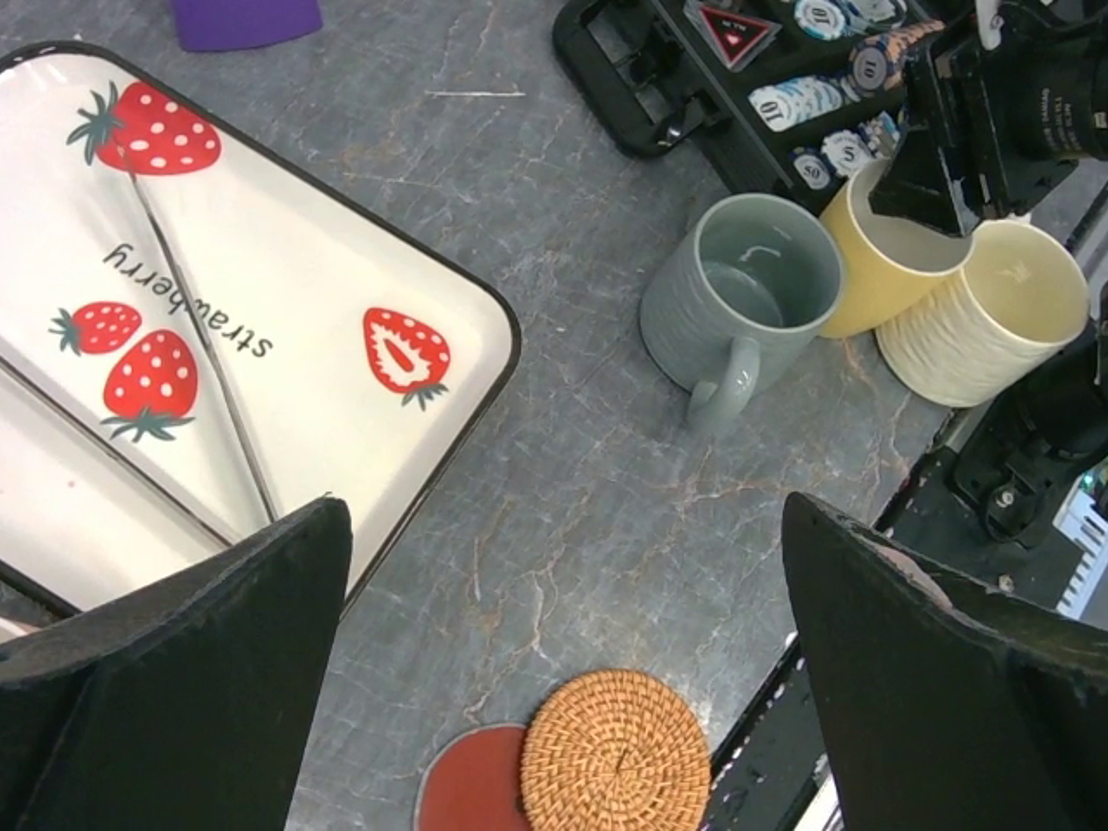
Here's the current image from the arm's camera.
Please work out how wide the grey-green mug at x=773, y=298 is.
124 millimetres
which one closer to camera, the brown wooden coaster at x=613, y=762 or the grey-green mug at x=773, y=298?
the brown wooden coaster
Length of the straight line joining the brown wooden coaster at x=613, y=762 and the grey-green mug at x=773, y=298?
281 millimetres
